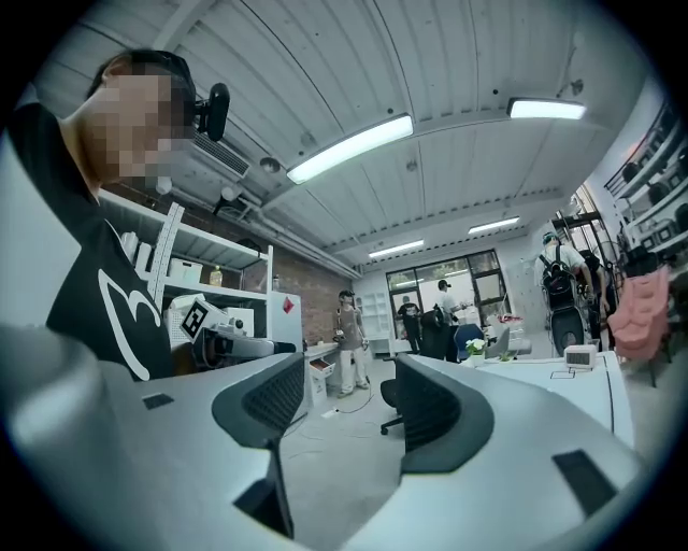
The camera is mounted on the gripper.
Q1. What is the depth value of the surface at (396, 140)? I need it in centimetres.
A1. Approx. 118.7 cm

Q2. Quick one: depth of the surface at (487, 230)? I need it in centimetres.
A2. Approx. 347.3 cm

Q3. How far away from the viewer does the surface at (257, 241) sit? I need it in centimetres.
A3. Approx. 234.7 cm

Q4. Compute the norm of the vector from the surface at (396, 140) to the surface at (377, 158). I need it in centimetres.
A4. Approx. 54.3 cm

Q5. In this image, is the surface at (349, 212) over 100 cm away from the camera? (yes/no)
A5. Yes

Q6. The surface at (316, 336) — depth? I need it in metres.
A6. Approx. 3.123 m

